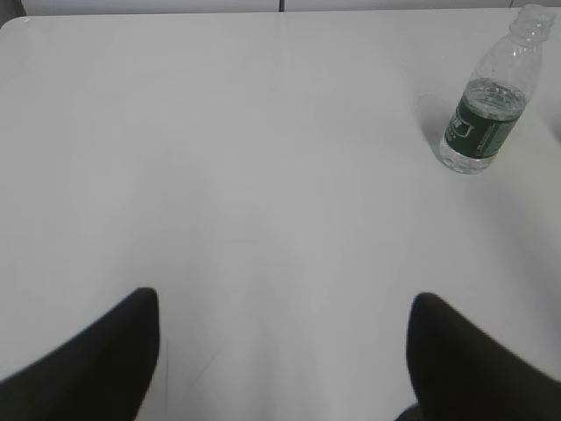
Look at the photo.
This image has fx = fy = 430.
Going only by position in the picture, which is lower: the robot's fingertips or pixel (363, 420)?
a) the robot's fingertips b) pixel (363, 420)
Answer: b
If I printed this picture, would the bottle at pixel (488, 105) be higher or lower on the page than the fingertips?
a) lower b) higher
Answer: b
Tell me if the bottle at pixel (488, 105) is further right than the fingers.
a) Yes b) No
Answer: a
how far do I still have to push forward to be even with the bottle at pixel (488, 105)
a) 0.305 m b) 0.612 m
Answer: a
